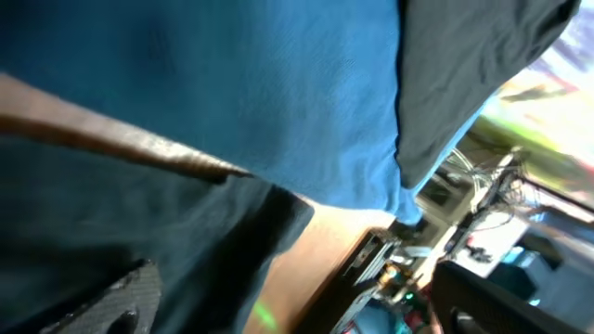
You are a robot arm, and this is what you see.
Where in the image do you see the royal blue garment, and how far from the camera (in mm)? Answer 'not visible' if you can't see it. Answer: (232, 93), 84 millimetres
